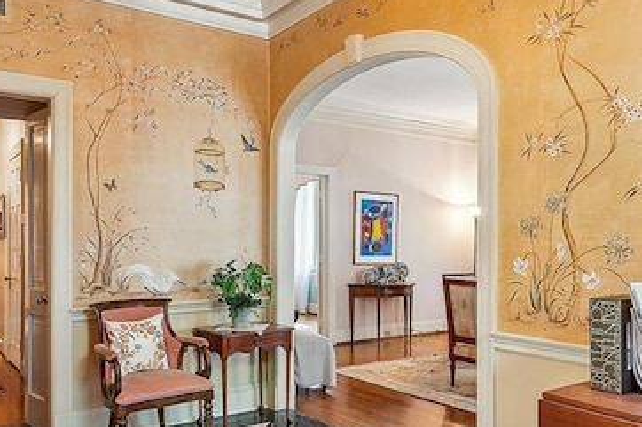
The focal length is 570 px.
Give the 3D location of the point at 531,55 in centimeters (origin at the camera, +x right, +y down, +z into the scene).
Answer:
(95, -71, 266)

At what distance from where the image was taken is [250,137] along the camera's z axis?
452cm

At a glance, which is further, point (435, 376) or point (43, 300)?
point (435, 376)

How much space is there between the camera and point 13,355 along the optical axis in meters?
5.97

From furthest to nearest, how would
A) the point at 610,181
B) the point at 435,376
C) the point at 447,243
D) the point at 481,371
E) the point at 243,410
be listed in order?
the point at 447,243 → the point at 435,376 → the point at 243,410 → the point at 481,371 → the point at 610,181

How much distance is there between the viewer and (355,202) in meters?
7.40

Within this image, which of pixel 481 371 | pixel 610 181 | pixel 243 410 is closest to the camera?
pixel 610 181

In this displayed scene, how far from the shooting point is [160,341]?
3682 millimetres

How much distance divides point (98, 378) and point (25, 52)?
213cm

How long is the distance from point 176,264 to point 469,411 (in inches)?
95.3

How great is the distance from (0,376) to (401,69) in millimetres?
4919

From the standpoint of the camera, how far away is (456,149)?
27.7ft

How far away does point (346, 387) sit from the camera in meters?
5.03

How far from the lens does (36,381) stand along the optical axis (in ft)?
12.8

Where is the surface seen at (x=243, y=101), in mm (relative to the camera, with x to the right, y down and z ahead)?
(-595, -852, 4503)

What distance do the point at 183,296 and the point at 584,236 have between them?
2.78 meters

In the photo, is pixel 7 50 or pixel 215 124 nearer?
pixel 7 50

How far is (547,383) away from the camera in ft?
8.12

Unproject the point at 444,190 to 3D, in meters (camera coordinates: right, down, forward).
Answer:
(1.78, -0.32, 8.34)

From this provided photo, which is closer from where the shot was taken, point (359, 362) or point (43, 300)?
point (43, 300)

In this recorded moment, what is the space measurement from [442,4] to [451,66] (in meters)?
2.60

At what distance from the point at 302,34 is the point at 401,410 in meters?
2.89

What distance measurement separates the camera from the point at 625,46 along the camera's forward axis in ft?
7.56
